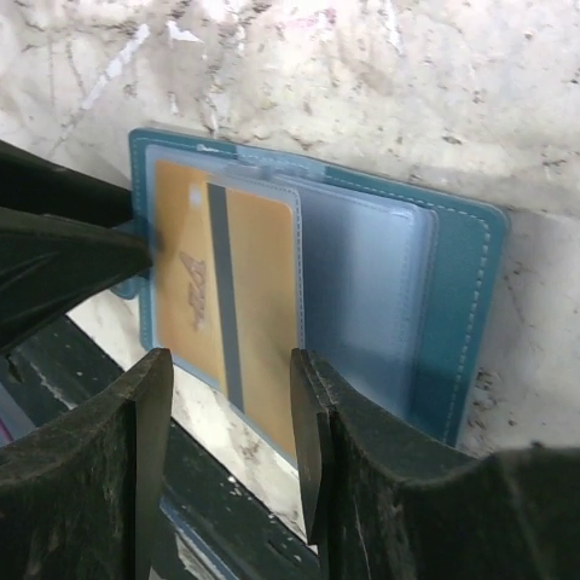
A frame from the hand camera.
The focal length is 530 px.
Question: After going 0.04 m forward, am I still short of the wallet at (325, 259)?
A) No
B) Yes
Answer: A

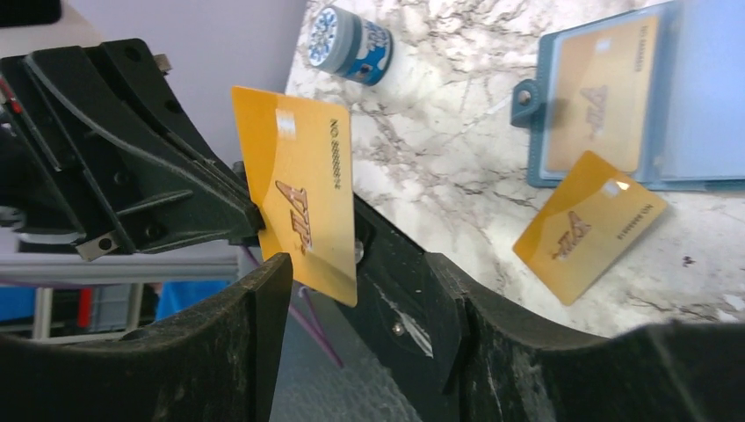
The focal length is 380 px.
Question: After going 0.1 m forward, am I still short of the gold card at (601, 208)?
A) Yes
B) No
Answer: B

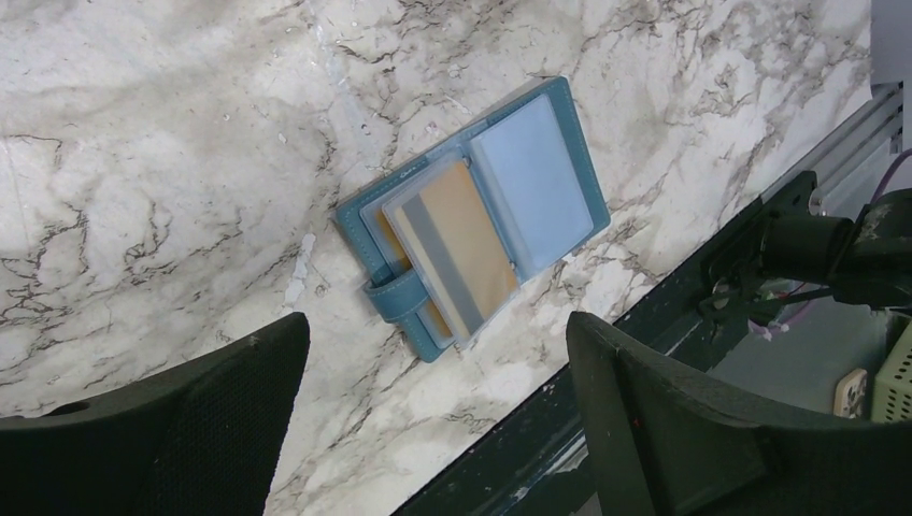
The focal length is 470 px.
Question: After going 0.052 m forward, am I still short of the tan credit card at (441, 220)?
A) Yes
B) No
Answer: A

